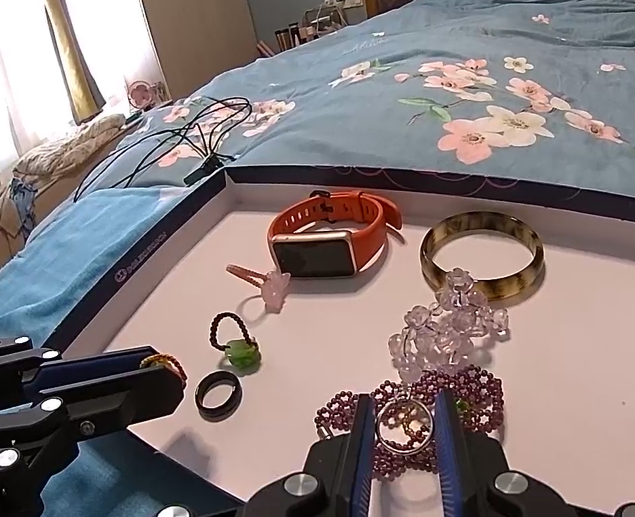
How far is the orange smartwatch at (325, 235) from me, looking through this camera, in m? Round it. About 0.20 m.
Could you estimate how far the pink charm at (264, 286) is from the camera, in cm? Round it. About 21 cm.
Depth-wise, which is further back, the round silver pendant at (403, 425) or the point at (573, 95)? The point at (573, 95).
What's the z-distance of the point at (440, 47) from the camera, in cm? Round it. About 77 cm.
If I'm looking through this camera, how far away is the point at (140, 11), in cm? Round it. About 194 cm.
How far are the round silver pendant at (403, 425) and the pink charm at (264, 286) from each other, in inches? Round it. About 4 in.
